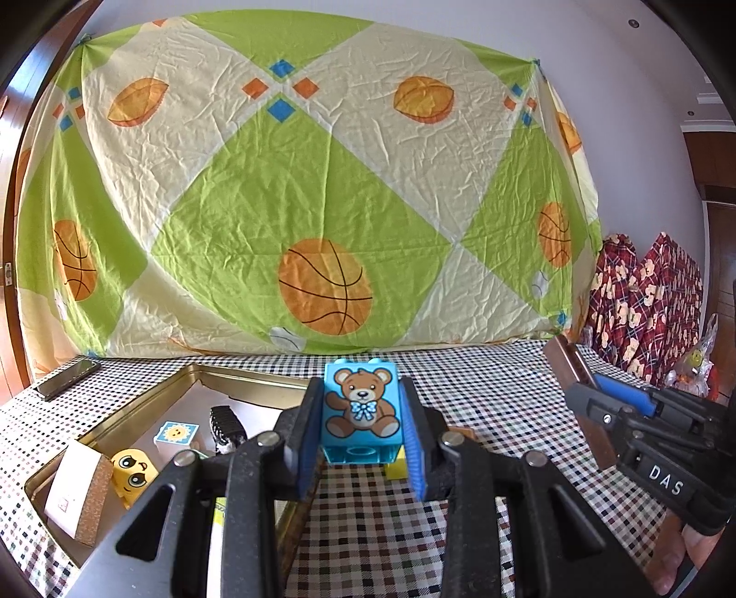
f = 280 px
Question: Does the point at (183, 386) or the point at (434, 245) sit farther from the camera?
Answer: The point at (434, 245).

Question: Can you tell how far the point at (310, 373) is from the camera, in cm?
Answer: About 43.5 cm.

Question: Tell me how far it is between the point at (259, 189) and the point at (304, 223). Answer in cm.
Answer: About 9.4 cm.

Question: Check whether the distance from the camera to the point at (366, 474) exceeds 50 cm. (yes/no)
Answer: No.

